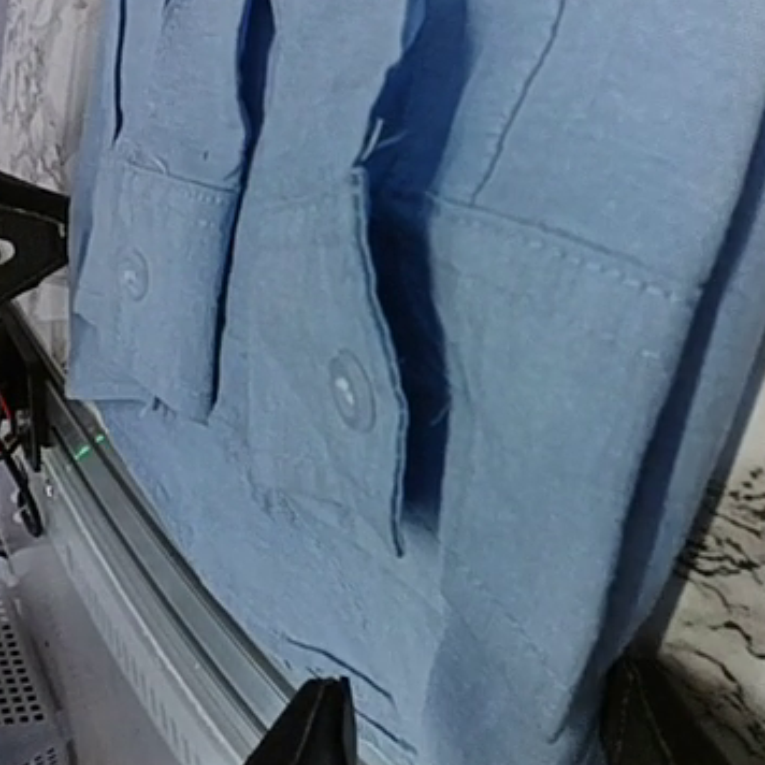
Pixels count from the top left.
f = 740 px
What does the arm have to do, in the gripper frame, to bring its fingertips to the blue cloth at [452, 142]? Left 3 millimeters; up 67 millimeters; forward 46 millimeters
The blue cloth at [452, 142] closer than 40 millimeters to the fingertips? Nope
